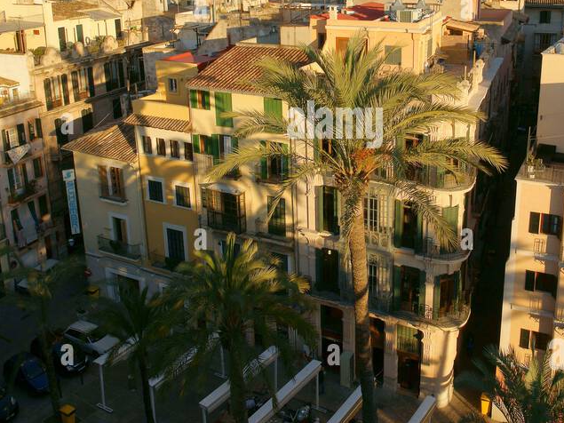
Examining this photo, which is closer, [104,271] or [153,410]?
[153,410]

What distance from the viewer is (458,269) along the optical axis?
25.3 meters

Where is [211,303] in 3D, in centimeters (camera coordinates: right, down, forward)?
(-192, 254, 1952)

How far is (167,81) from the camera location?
30795 mm

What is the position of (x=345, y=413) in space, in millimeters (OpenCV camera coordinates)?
(2166, 6791, 23486)

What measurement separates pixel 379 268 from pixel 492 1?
3404 cm

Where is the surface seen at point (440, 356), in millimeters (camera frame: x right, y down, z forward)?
(6080, 5543, 26221)

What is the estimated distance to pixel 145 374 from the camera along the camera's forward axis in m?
23.2

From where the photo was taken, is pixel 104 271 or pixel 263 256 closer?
pixel 263 256

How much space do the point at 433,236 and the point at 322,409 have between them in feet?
26.5

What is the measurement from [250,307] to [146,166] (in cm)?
1362

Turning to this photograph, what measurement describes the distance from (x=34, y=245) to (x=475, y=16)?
93.6ft

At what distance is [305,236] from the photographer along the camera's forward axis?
27.7 metres

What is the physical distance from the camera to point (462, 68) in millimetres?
28211

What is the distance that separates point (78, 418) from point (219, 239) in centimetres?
872

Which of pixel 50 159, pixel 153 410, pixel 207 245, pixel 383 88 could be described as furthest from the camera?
pixel 50 159

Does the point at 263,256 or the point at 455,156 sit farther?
the point at 263,256

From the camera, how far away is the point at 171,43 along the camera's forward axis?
143ft

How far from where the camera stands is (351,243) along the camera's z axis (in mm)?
17944

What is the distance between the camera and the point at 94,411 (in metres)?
27.8

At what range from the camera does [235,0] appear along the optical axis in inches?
2594

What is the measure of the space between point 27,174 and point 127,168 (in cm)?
811

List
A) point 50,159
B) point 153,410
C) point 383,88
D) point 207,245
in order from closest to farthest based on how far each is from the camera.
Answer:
point 383,88 → point 153,410 → point 207,245 → point 50,159
